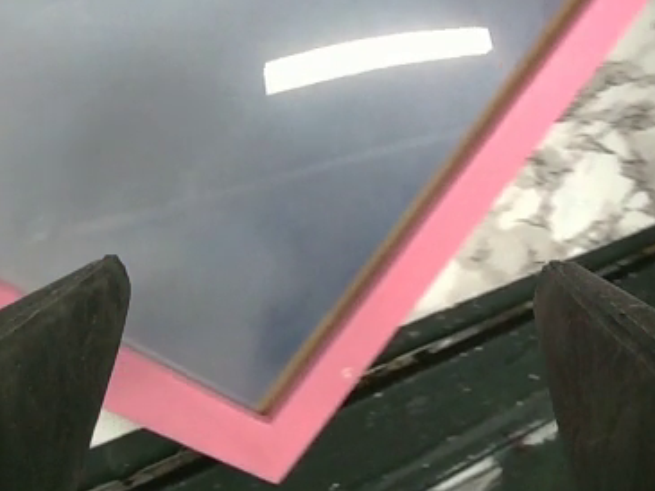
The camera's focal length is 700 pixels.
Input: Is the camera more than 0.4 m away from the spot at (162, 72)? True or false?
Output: false
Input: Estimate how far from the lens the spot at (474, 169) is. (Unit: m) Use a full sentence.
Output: Relative to the camera, the spot at (474, 169) sits at a depth of 0.266 m.
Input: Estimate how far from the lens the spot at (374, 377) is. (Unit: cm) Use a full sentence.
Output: The depth of the spot at (374, 377) is 31.6 cm.
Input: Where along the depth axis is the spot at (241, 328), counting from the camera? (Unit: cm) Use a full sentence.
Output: The z-distance from the camera to the spot at (241, 328) is 25.8 cm.
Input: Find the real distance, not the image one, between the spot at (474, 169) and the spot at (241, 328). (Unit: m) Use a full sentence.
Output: The spot at (474, 169) and the spot at (241, 328) are 0.105 m apart.
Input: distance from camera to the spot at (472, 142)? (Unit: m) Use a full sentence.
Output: In this image, the depth of the spot at (472, 142) is roughly 0.275 m.
